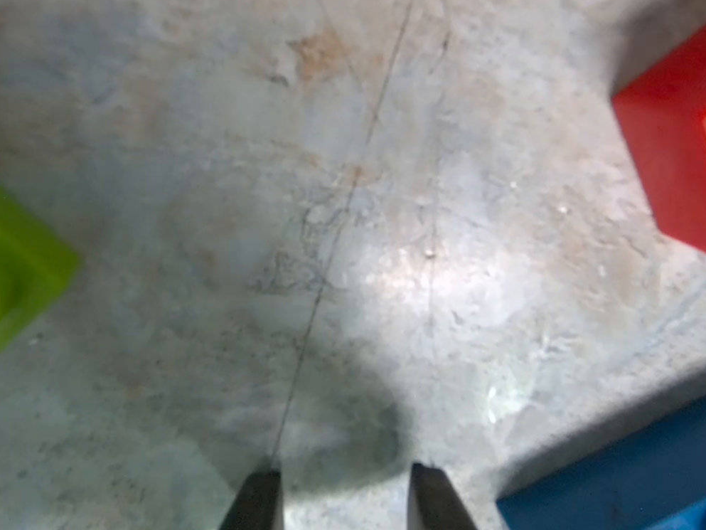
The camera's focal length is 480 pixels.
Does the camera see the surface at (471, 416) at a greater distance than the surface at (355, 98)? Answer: yes
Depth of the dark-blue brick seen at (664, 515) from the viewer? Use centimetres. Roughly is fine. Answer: About 10cm from the camera.
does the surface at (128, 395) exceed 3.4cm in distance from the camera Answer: yes
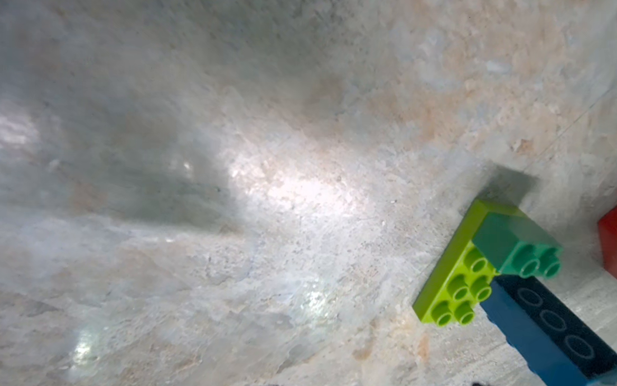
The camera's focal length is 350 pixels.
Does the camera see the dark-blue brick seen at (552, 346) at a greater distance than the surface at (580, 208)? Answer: no
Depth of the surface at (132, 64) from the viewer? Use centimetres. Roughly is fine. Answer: About 9cm from the camera.
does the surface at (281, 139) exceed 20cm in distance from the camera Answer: no
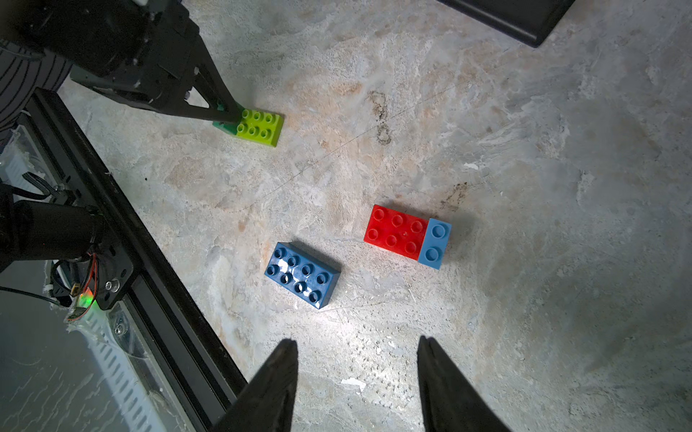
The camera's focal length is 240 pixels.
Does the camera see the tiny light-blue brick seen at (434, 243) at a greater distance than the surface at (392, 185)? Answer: no
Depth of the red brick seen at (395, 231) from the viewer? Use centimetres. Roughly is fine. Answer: About 20cm from the camera.
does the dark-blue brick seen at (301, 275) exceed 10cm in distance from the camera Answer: yes
